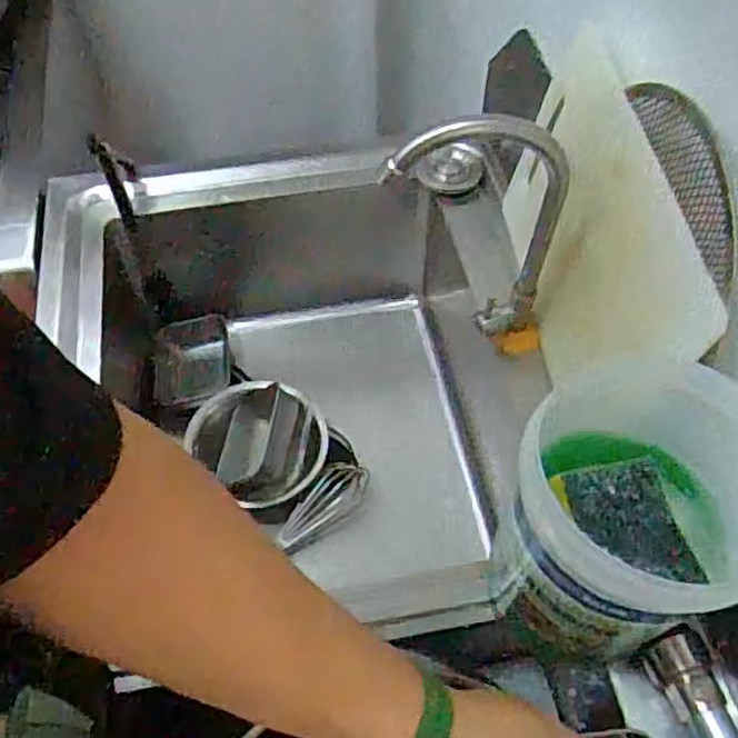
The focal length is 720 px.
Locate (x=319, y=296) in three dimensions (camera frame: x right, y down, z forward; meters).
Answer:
(-0.072, -0.107, 1.050)

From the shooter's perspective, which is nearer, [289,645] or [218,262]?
[289,645]

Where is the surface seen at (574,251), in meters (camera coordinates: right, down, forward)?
(0.190, -0.108, 0.662)

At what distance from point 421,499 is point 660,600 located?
1.889 feet

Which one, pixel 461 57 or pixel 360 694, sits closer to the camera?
pixel 360 694

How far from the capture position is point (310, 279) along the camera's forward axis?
3.360 feet

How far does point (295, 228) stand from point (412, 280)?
19.5 centimetres

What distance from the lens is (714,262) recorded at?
1.638ft

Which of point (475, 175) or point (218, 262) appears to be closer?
point (475, 175)

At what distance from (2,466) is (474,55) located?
1195mm

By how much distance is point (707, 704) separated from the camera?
20.43 inches

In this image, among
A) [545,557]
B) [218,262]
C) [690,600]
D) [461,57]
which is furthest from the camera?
[461,57]

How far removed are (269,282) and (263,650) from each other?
2.381 ft

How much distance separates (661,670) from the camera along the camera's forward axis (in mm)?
537

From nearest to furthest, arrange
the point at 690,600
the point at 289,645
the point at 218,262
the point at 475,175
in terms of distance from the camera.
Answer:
the point at 289,645 → the point at 690,600 → the point at 475,175 → the point at 218,262

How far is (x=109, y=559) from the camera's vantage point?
0.31 metres

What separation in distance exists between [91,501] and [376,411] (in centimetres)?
73.5

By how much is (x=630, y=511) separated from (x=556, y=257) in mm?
273

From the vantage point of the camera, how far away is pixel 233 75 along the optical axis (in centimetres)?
152.4

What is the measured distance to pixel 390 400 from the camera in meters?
1.03

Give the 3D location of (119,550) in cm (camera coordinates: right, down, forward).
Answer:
(-10.9, 7.9, 31.3)

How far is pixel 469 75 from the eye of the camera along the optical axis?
4.340ft

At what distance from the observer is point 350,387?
1042mm
